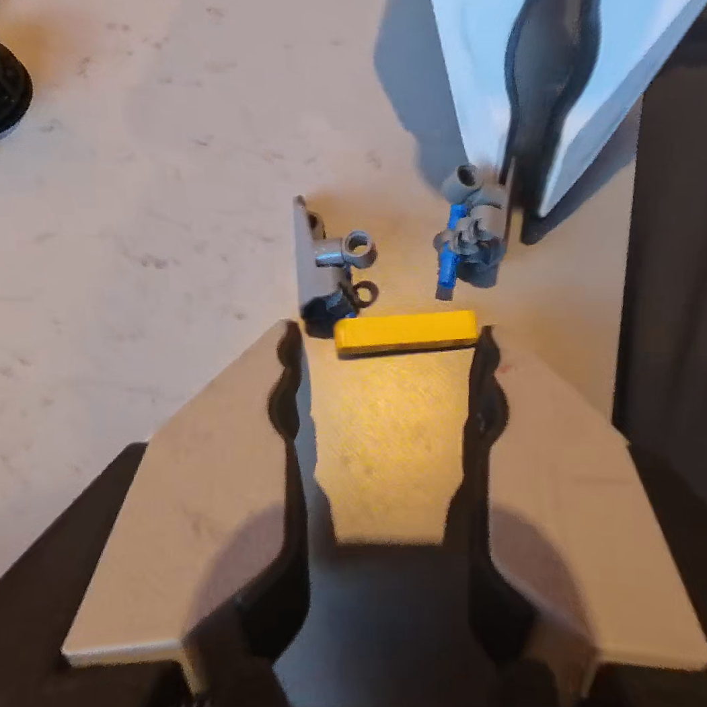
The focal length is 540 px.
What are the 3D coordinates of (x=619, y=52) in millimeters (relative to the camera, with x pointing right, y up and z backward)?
(59, 66, -120)

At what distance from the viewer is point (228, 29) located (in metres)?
0.18

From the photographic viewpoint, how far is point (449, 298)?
0.16 m

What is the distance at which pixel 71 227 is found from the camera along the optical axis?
6.66 inches

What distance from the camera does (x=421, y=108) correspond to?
0.17 m

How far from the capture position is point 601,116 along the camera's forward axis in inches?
5.06

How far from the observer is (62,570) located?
0.07 meters

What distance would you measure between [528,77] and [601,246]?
2.36 inches

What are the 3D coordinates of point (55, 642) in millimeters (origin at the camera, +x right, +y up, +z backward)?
(-34, -34, -64)

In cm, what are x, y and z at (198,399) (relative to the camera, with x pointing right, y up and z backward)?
(-2.9, -0.9, -10.5)

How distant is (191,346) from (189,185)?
0.164 ft

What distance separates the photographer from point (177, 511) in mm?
80

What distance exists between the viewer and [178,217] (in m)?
0.17

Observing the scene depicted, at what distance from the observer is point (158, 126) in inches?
6.91
